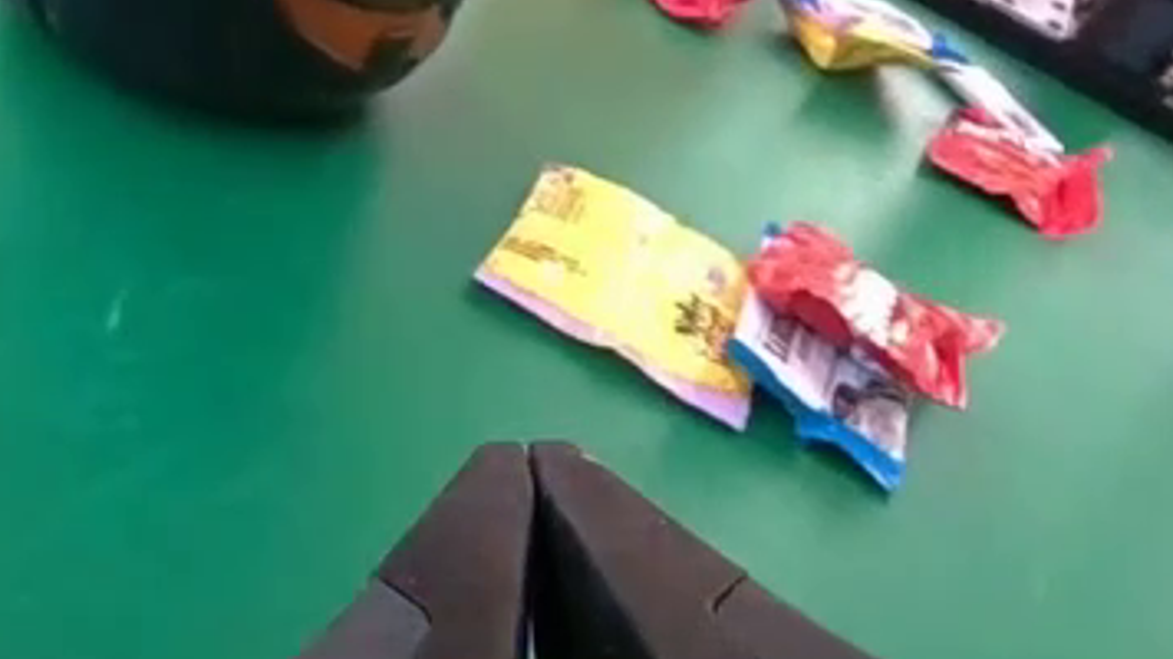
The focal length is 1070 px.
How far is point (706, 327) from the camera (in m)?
0.303
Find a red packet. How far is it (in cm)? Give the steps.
Pixel: (808, 278)
Endpoints: (759, 253), (963, 360)
Apparent size = sqrt((963 - 759)^2 + (360 - 253)^2) = 230 px
Physical size: about 6.5 cm
Distance from the camera = focal length * physical size / apparent size = 1070 * 6.5 / 230 = 30.2 cm
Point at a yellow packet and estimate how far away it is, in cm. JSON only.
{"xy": [598, 261], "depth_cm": 30.9}
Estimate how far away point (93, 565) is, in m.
0.196
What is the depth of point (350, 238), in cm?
29.2
